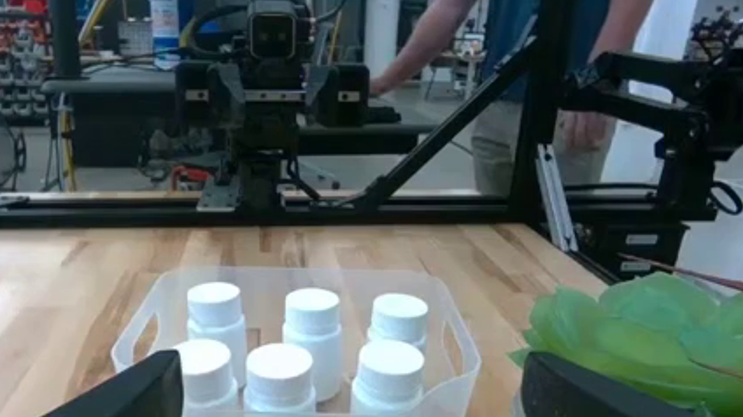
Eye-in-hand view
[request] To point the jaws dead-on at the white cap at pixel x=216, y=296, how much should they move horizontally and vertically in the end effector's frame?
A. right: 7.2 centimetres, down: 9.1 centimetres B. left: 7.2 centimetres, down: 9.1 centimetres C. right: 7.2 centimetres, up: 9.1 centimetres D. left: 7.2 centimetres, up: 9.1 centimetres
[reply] B. left: 7.2 centimetres, down: 9.1 centimetres
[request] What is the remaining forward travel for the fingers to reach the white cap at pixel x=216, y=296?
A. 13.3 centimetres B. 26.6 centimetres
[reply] B. 26.6 centimetres
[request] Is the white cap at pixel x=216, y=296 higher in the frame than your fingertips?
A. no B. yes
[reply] B. yes
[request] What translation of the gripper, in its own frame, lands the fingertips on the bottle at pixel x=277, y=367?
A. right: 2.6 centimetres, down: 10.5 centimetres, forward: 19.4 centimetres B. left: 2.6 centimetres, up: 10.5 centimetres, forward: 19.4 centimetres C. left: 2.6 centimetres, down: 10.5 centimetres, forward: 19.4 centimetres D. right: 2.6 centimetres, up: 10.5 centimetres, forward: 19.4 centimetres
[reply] C. left: 2.6 centimetres, down: 10.5 centimetres, forward: 19.4 centimetres
